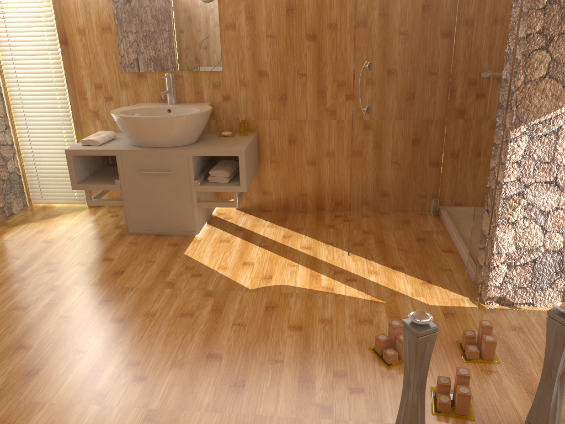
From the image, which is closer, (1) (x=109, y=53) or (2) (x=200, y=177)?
(2) (x=200, y=177)

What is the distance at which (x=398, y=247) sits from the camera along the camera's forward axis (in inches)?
116

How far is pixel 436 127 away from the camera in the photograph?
3132 mm

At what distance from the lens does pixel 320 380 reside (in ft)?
6.13

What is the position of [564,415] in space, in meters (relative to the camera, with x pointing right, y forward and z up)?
(0.97, 1.68, -0.70)

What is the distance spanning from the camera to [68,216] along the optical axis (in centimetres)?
354

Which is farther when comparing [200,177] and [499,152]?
[200,177]

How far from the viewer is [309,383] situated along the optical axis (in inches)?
73.0

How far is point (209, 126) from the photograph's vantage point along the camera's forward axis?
341 centimetres

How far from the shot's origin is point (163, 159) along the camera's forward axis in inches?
118

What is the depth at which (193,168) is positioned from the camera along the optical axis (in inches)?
119

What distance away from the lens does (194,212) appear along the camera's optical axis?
10.2 feet

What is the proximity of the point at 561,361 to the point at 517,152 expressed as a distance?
0.90 m

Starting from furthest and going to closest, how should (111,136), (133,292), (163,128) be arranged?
1. (111,136)
2. (163,128)
3. (133,292)

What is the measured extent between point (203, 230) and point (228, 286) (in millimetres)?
791

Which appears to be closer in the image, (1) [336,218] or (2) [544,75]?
(2) [544,75]

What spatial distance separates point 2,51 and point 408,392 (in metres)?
3.39

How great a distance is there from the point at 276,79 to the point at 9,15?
1.85 meters

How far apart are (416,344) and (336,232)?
1.81 meters

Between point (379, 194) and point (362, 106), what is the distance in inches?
22.4

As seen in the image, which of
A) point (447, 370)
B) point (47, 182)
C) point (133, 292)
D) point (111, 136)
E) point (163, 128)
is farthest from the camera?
point (47, 182)

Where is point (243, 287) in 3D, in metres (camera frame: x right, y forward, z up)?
(-0.20, 2.54, -0.39)

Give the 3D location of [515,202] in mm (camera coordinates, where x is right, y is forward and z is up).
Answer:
(1001, 2106, 42)
